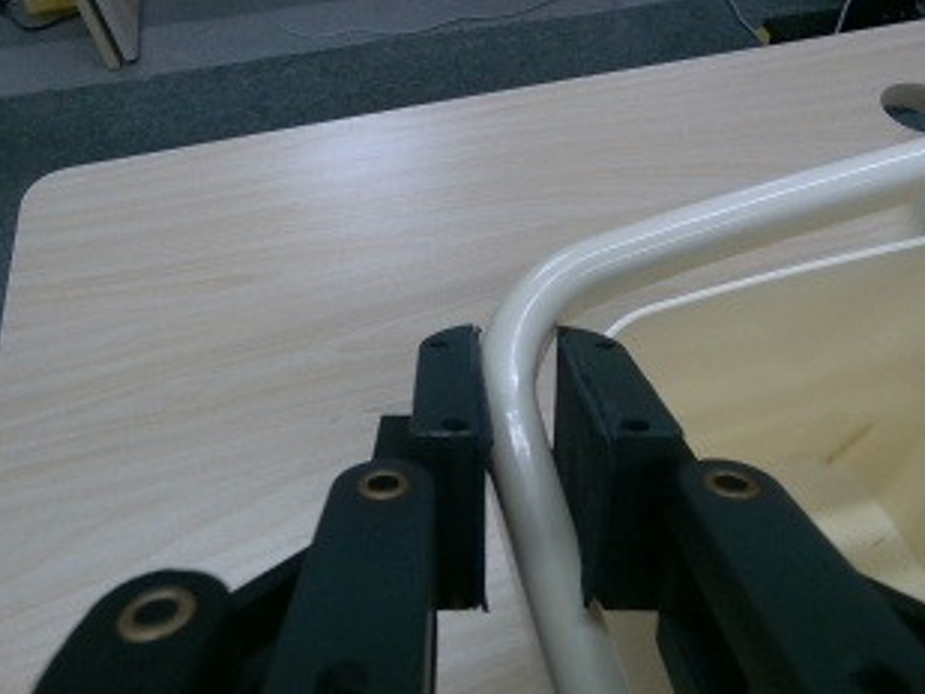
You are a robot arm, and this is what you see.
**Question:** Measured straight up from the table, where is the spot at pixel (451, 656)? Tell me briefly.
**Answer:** The spot at pixel (451, 656) is 0.0 centimeters above the table.

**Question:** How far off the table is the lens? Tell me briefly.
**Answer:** The camera is 26.9 centimeters above the table.

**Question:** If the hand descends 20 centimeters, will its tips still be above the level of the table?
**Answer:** No.

